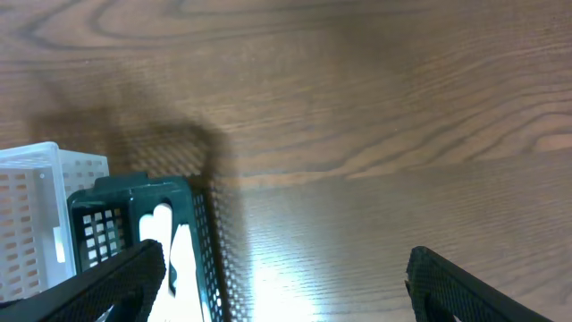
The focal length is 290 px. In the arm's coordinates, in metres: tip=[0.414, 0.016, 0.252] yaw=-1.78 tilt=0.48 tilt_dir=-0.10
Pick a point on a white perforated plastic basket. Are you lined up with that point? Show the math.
White perforated plastic basket: pixel (38, 195)
Going straight down, the gripper lands at: (295, 199)
Gap right in the image ≈ -0.330 m
Gap up in the image ≈ 0.000 m
Image right, in the arm's axes = (cos(yaw), sin(yaw)) = (cos(-1.78), sin(-1.78)) = (-0.208, -0.978)
Image up, in the arm's axes = (-sin(yaw), cos(yaw)) = (0.978, -0.208)
Move = gap right · image right + gap up · image up = -0.330 · (-0.208, -0.978) + 0.000 · (0.978, -0.208) = (0.069, 0.323) m
Goal = tip + move = (0.414, 0.016) + (0.069, 0.323) = (0.483, 0.339) m
Length of the move = √(0.069² + 0.323²) = 0.330 m
Lined up (within 0.02 m)? 0.330 ≥ 0.02, so no
